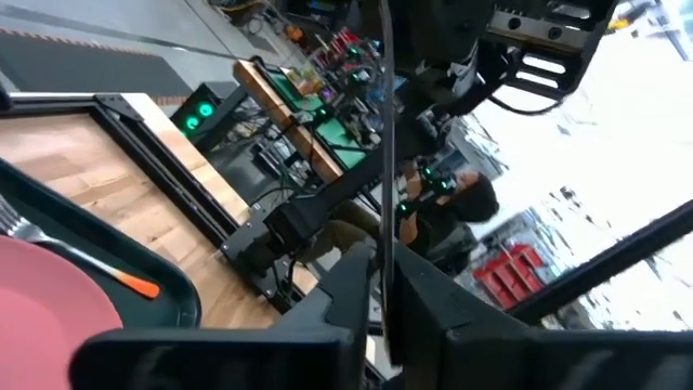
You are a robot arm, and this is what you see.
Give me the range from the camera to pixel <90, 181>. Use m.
about 0.485 m

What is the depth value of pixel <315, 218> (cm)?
about 60.4 cm

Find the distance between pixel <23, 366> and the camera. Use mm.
about 304 mm

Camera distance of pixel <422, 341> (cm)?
about 7.1 cm

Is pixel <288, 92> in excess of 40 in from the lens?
yes

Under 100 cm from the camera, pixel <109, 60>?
no

